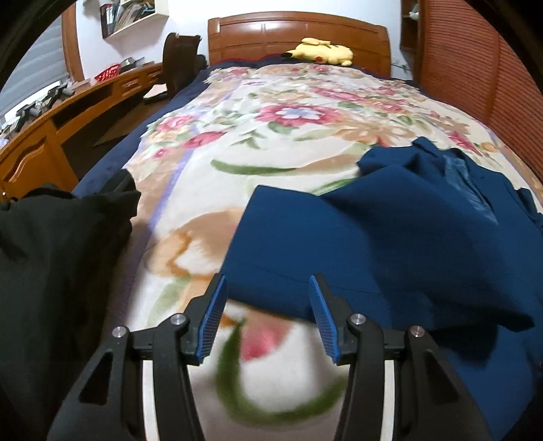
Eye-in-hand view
Question: Is the separation between the spot at pixel (x=200, y=55) and the camera under 56 cm?
Answer: no

Question: Give me the range from the camera to the spot at pixel (x=271, y=247).
Answer: 17.9 cm

Question: Please compute the straight-line distance between the spot at pixel (x=230, y=265) and the spot at pixel (x=314, y=61).
Answer: 148.0 cm

Question: Is the spot at pixel (x=292, y=109) nearer the camera than the spot at pixel (x=260, y=352), or is it the reverse?
Answer: the spot at pixel (x=260, y=352)

